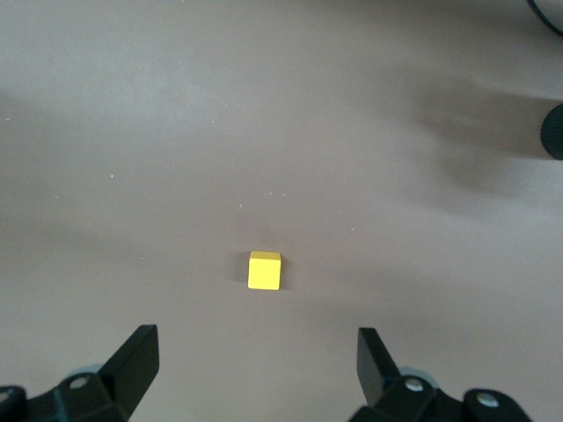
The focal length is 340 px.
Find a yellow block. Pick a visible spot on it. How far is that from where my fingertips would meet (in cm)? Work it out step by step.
Where the fingertips would meet: pixel (261, 336), depth ≈ 16.4 cm
Yellow block: pixel (265, 264), depth ≈ 53.7 cm
Forward = object depth − fingertip depth = 53.7 − 16.4 = 37.3 cm
Right of the fingertips ≈ -1.8 cm
Down from the fingertips ≈ 2.2 cm
Straight-line distance = √(forward² + right² + down²) = √(37.3² + (-1.8)² + 2.2²) = 37.4 cm
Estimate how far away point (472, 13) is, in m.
0.521
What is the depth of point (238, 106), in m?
0.543
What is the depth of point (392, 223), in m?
0.573
